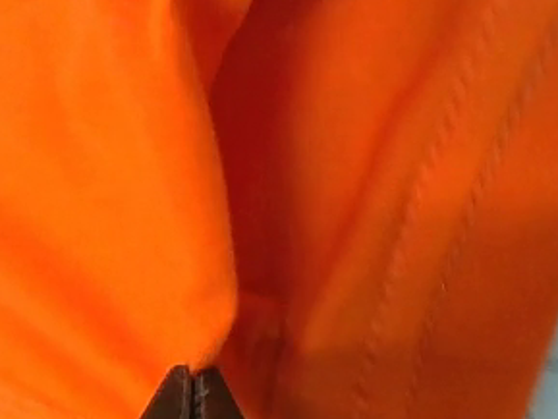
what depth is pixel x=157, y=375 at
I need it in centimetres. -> approximately 16.2 cm
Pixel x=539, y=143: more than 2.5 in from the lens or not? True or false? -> true
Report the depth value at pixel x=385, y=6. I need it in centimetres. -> approximately 12.5 cm
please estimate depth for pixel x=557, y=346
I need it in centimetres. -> approximately 12.4 cm
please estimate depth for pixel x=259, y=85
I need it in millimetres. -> approximately 139 mm
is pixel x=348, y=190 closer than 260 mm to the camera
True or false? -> true
